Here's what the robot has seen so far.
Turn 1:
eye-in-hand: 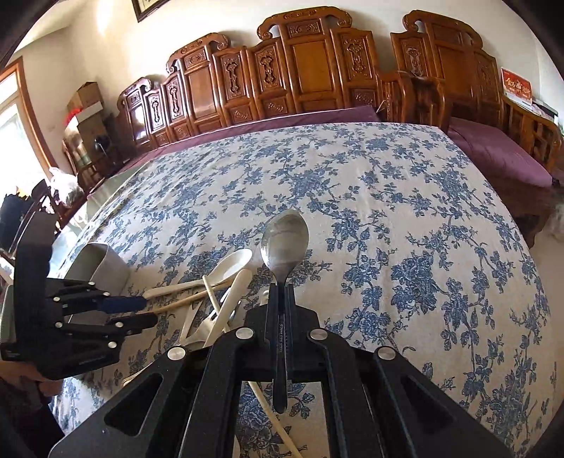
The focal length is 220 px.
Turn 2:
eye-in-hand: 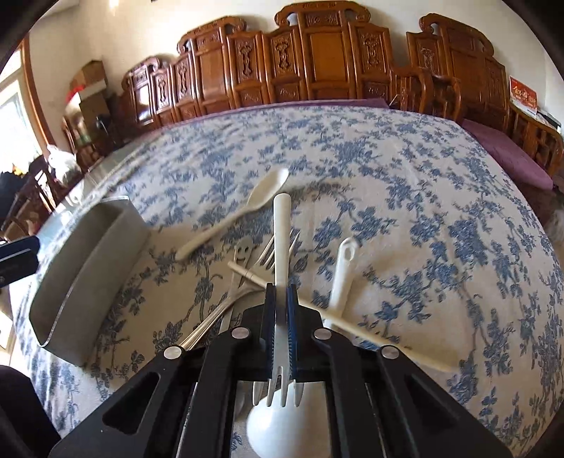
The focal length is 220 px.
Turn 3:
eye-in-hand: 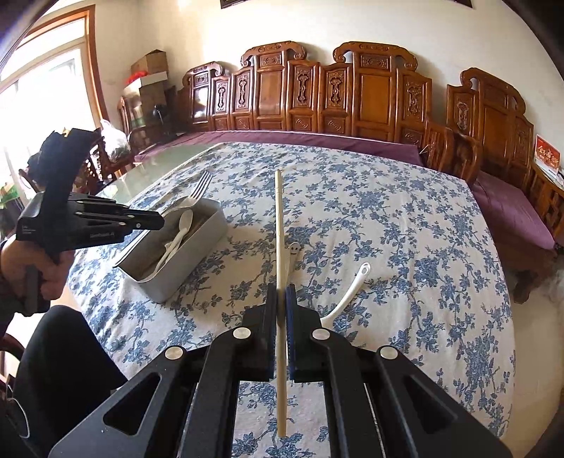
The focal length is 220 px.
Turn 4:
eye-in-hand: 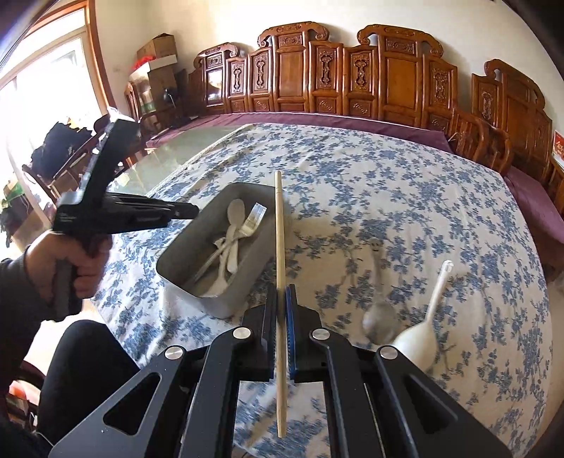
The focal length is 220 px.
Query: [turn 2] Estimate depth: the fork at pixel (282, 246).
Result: 132 mm.
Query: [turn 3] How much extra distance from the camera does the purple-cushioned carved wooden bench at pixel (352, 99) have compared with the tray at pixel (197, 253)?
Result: 729 mm.
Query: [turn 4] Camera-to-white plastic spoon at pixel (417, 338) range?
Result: 179 mm.
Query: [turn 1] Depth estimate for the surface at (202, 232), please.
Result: 294 mm.
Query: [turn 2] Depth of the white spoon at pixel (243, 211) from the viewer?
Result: 237 mm.
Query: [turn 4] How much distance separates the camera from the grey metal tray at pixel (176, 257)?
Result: 292 mm.
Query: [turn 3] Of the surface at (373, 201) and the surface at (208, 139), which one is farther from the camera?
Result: The surface at (208, 139).
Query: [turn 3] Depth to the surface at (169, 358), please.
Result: 61 mm.
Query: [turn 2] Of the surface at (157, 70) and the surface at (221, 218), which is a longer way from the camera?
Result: The surface at (157, 70).
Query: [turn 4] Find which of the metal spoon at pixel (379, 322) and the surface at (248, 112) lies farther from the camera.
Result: The surface at (248, 112).
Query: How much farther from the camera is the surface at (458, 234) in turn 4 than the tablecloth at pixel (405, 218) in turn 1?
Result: 63 mm.
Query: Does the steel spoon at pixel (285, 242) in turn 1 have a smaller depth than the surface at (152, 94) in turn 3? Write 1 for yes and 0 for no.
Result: 1
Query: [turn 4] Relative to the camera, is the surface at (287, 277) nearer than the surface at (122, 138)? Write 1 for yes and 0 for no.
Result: 0
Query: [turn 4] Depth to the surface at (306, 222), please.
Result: 356 mm.
